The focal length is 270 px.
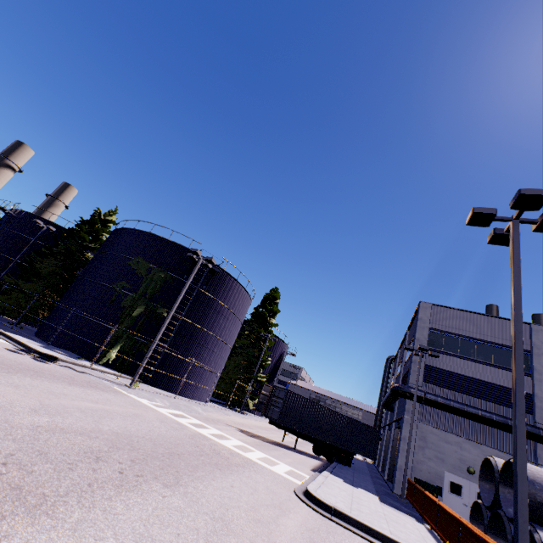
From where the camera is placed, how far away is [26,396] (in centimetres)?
809

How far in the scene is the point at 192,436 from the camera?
461 inches

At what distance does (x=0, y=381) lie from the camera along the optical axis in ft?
27.8

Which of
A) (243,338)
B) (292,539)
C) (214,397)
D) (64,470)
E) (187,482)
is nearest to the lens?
(64,470)

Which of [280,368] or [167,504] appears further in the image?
[280,368]

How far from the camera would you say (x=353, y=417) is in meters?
62.2

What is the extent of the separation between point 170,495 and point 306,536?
3475 millimetres

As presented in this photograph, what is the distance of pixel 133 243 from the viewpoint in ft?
86.0

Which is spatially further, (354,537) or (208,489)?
(354,537)

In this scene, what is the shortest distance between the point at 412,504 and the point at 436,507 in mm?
5530

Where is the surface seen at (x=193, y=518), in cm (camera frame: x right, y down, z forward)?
(-150, 472, 518)

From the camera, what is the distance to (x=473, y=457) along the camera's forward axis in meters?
19.0

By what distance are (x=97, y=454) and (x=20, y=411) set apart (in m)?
2.52

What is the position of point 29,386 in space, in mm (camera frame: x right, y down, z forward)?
(-8197, 3890, 9188)

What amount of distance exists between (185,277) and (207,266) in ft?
15.6

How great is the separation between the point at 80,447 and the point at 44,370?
8907 mm

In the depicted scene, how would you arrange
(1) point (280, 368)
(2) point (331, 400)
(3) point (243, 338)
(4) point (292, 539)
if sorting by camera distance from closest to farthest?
(4) point (292, 539), (3) point (243, 338), (1) point (280, 368), (2) point (331, 400)

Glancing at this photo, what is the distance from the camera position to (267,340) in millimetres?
37094

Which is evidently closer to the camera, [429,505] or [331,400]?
[429,505]

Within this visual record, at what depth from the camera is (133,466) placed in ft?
21.0

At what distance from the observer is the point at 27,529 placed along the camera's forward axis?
3.36 meters

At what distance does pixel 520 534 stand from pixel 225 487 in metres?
6.54

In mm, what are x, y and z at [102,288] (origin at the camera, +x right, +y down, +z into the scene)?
(-15060, 1548, 24156)
